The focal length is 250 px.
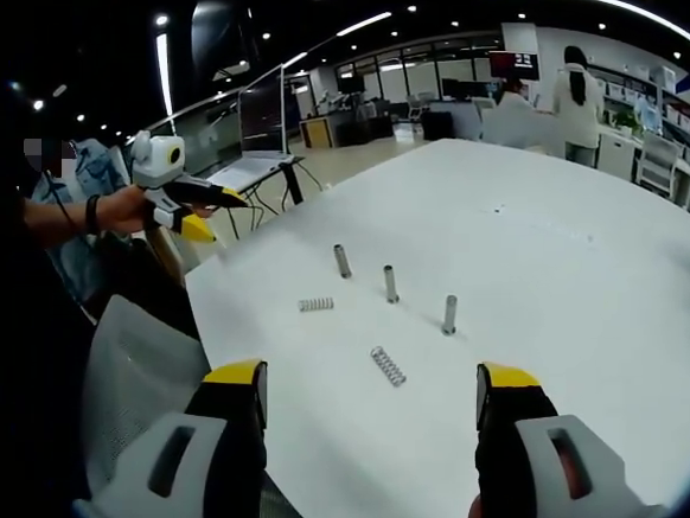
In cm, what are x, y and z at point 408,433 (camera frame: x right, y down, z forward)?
(5.6, 16.6, 19.2)

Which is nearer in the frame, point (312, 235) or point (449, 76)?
point (312, 235)

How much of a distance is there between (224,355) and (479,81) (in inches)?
258.06

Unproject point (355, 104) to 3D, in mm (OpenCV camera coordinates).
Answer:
(154, -3290, 4649)

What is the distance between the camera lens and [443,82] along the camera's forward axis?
13.493 feet

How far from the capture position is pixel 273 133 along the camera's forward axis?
558mm

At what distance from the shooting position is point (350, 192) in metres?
0.69

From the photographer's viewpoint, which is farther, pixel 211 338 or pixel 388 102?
pixel 388 102

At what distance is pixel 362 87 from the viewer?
4.39 meters

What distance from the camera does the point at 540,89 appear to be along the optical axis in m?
2.47

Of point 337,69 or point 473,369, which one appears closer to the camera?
point 473,369

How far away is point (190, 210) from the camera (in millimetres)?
267

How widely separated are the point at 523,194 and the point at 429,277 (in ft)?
1.23

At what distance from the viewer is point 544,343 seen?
21.2cm

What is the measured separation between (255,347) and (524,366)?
340 millimetres

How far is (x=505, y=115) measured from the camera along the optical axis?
34.82 inches

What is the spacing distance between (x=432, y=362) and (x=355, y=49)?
6.93 m

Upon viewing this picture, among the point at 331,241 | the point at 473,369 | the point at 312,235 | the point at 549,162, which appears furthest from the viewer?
the point at 549,162

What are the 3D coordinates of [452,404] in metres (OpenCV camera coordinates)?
(0.103, 0.145, 0.201)

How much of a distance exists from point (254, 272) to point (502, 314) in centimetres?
43.2

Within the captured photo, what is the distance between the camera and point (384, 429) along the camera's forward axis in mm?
201

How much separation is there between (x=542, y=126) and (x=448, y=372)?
1.26 meters

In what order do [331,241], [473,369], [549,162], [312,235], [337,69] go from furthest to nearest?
[337,69]
[549,162]
[312,235]
[331,241]
[473,369]
